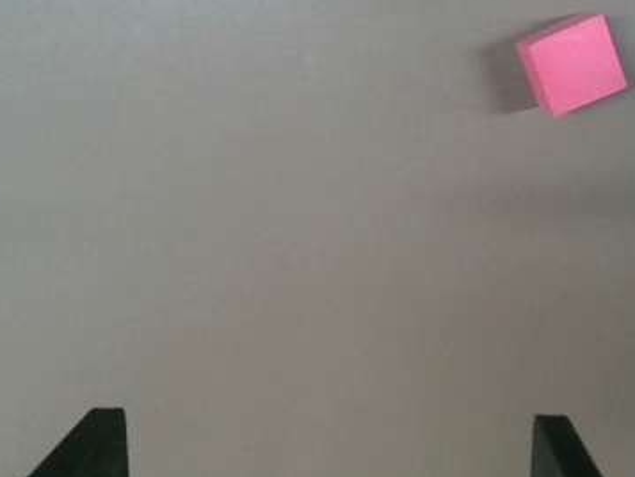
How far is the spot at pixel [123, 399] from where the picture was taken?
It's roughly 717 mm from the lens.

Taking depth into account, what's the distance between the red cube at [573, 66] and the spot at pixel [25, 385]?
My estimate is 602 mm.

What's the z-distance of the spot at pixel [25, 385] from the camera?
726 mm from the camera.

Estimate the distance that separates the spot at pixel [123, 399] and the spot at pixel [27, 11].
Best guess: 378 mm.

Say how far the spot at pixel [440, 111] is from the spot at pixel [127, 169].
Close to 286 mm.

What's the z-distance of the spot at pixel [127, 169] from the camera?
Maybe 636 mm.

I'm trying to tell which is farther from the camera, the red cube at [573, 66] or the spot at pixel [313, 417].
The spot at pixel [313, 417], it's more distant.

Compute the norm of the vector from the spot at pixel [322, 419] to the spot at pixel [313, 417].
My estimate is 9 mm.

